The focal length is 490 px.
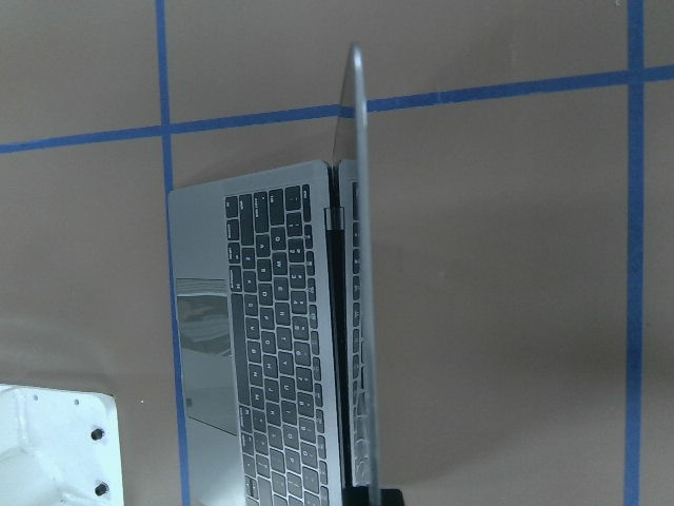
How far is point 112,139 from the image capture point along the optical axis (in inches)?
18.98

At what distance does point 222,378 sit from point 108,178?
0.23 metres

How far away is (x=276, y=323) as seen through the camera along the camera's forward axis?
373mm

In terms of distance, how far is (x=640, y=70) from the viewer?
33.5 centimetres

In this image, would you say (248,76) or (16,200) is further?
(16,200)

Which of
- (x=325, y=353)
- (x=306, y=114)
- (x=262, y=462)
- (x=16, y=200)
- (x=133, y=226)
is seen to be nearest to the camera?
(x=325, y=353)

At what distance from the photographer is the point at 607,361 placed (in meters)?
0.35

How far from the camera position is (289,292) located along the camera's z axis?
1.197 ft

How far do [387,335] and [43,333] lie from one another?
15.04 inches

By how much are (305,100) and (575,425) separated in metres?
0.33

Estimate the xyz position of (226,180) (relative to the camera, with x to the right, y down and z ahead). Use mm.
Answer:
(-93, -63, 413)

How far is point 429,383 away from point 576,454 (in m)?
0.12

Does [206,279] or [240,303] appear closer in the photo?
[240,303]

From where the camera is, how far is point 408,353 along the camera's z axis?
395mm

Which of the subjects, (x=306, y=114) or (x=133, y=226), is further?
(x=133, y=226)

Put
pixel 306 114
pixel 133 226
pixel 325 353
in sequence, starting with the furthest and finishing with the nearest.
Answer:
pixel 133 226 > pixel 306 114 > pixel 325 353

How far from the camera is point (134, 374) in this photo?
0.49m

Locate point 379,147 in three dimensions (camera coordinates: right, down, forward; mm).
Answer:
(35, -87, 396)

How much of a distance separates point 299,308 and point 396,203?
0.375 feet

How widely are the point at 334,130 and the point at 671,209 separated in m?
0.26

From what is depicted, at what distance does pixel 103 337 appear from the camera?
1.650 feet

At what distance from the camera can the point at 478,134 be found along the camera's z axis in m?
0.37

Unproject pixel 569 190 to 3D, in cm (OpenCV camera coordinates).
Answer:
(16.8, -4.7, 35.4)
